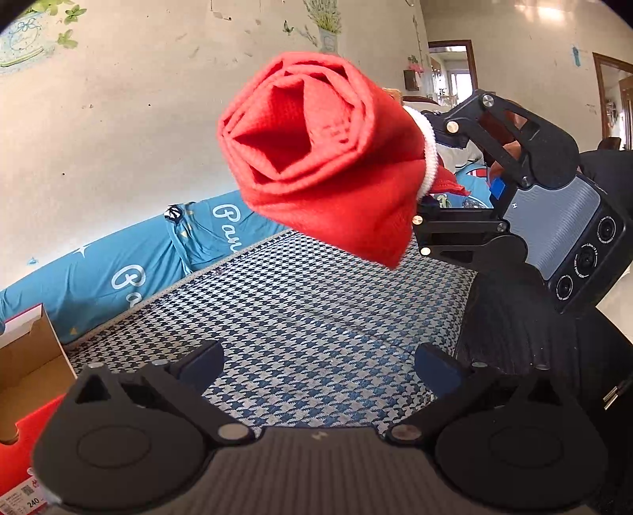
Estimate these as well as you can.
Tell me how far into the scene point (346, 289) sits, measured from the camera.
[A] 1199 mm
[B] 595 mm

B

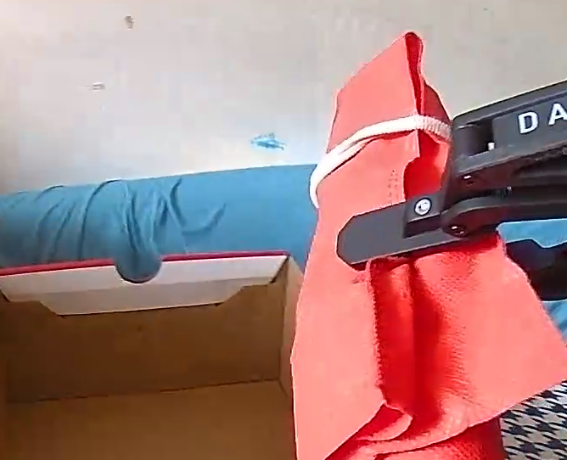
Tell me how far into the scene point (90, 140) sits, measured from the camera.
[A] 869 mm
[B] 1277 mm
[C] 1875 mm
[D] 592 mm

D

